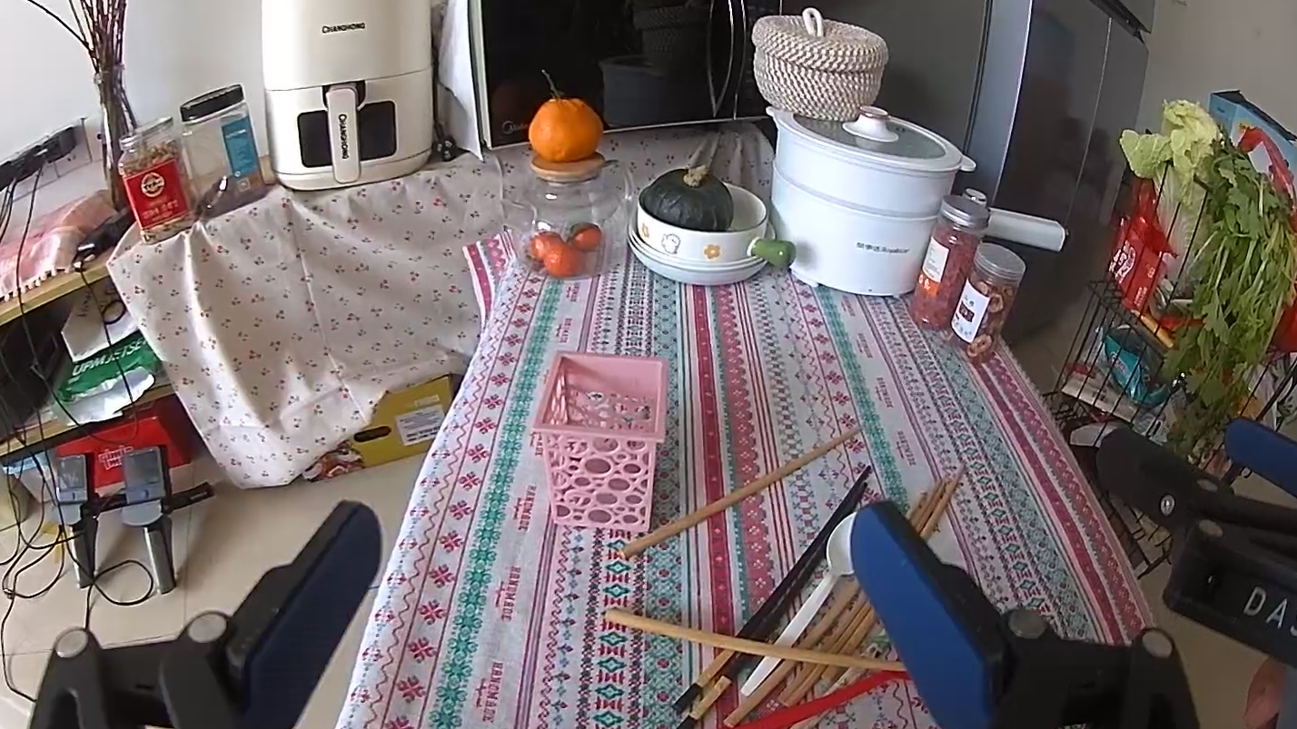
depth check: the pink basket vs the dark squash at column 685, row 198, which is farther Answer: The dark squash
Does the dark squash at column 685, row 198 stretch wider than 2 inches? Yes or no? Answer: Yes
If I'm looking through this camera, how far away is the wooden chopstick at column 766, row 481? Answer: Around 15.9 inches
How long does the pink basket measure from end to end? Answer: Around 4.7 inches
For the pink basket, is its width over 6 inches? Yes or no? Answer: No
